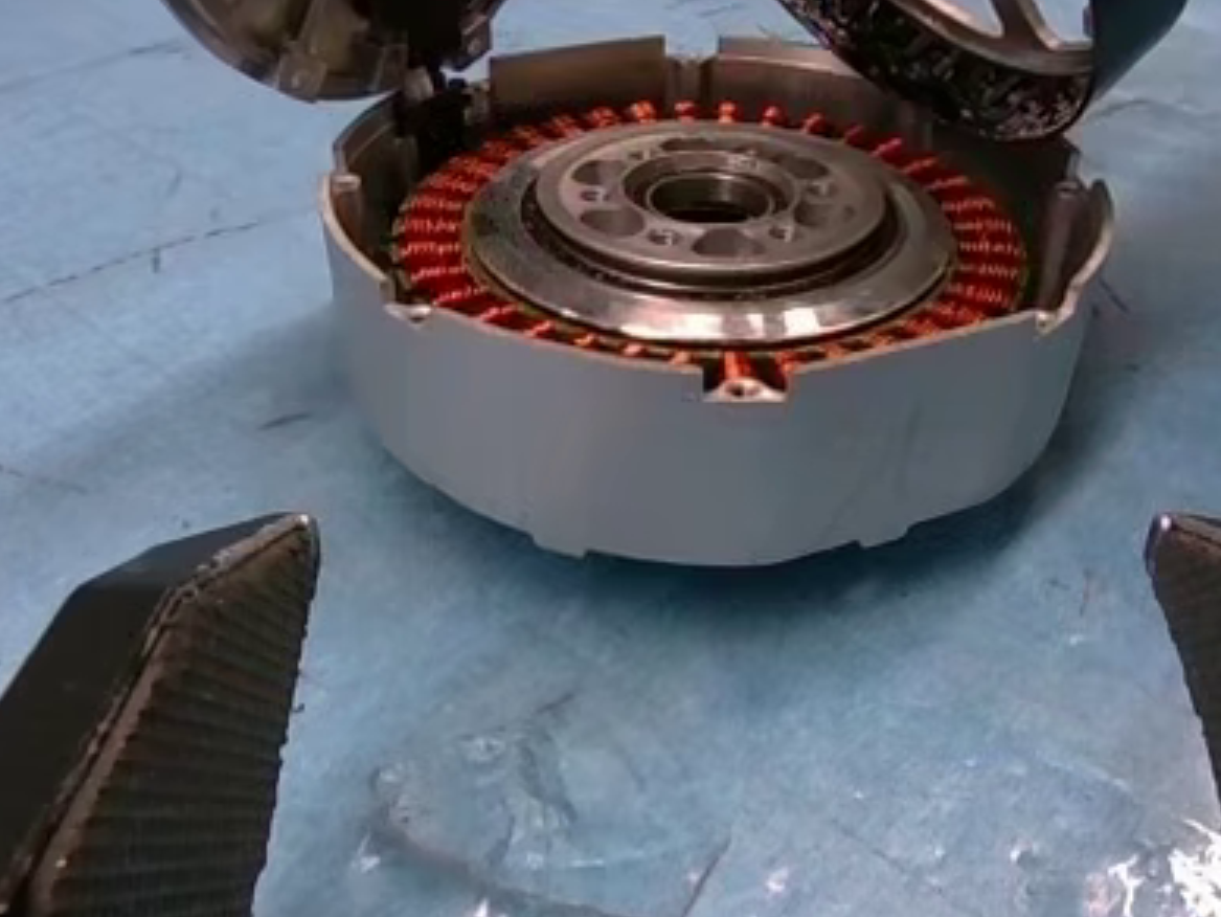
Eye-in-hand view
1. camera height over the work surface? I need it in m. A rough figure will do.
The camera is at 0.10 m.
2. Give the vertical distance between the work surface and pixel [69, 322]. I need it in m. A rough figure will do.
It's 0.00 m up.
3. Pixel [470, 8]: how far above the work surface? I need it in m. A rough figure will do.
Its height is 0.04 m.
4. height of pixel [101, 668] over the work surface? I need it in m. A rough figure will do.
Its height is 0.05 m.
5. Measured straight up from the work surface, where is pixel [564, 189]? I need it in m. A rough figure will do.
Its height is 0.03 m.
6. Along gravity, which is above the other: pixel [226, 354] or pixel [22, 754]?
It's pixel [22, 754].
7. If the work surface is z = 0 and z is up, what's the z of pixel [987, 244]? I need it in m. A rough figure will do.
Its height is 0.03 m.
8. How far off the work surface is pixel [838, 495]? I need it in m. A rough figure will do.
It's 0.02 m up.
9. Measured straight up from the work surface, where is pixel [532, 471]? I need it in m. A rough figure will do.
Its height is 0.02 m.
